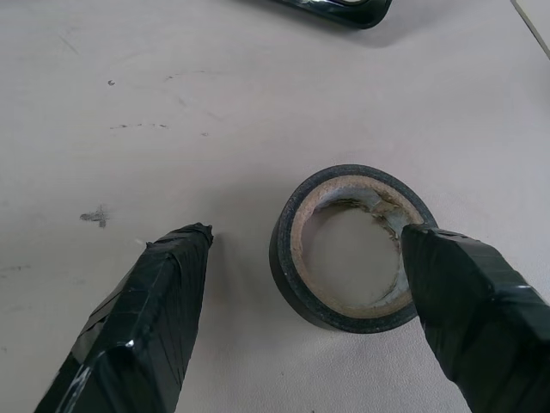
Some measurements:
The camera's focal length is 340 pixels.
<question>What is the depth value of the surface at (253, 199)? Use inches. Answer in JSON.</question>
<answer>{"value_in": 4.2}</answer>
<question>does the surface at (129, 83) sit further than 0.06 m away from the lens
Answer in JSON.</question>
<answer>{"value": true}</answer>
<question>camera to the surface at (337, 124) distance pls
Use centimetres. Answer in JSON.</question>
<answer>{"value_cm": 12.0}</answer>
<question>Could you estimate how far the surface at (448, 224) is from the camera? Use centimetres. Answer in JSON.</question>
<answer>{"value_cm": 11.0}</answer>
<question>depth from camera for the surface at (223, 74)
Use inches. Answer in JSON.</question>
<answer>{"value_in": 4.8}</answer>
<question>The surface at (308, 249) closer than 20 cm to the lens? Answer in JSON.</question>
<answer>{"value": true}</answer>
